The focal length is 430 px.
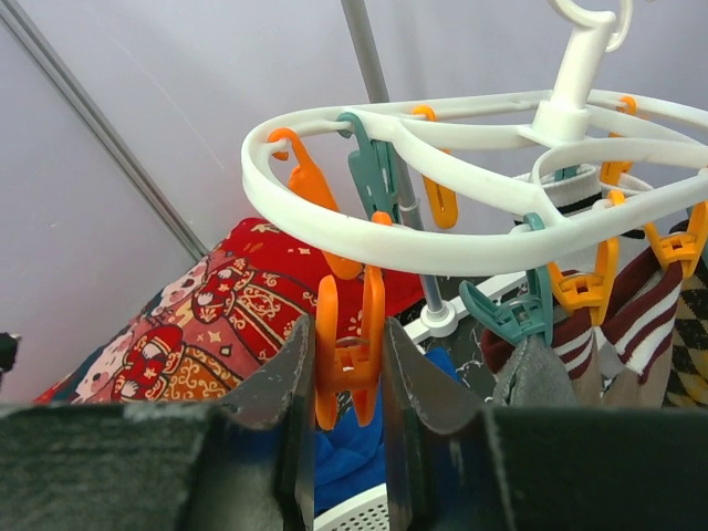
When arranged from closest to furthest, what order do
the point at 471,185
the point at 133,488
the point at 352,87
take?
1. the point at 133,488
2. the point at 471,185
3. the point at 352,87

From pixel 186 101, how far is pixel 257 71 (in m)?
0.17

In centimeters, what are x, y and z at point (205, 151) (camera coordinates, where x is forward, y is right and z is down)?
(81.0, -28.7, -22.4)

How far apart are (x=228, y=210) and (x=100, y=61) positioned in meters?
0.34

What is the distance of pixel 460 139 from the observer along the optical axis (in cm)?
20.8

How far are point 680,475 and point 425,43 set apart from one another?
0.58 metres

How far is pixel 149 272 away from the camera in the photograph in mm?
982

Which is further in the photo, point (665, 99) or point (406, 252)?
point (665, 99)

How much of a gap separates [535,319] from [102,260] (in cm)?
92.2

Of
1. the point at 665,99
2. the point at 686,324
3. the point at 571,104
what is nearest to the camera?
the point at 571,104

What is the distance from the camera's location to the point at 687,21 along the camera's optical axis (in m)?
0.43

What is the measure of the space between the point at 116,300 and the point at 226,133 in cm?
44.4

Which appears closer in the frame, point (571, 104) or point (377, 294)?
point (377, 294)

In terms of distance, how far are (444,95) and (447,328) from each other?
1.129 ft

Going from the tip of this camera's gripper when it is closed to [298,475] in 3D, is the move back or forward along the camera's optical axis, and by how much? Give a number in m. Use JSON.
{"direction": "back", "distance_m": 0.094}

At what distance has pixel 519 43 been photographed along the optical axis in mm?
489

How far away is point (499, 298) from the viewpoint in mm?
716

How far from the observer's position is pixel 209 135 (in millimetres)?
775

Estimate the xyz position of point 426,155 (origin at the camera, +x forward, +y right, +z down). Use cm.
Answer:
(18.2, 2.9, -4.8)

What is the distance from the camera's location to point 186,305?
67.9 centimetres

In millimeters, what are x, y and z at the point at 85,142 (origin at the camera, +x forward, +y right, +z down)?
(834, -531, -249)

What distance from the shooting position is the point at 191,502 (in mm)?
31

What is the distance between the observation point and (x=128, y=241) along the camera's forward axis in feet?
3.06

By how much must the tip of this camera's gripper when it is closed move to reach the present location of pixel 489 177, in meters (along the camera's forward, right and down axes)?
(0.017, 0.052, -0.055)

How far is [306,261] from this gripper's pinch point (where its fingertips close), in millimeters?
566

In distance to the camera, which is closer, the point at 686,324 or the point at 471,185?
the point at 471,185

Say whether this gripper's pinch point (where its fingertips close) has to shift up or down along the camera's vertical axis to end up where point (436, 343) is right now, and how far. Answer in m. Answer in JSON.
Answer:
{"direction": "down", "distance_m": 0.098}
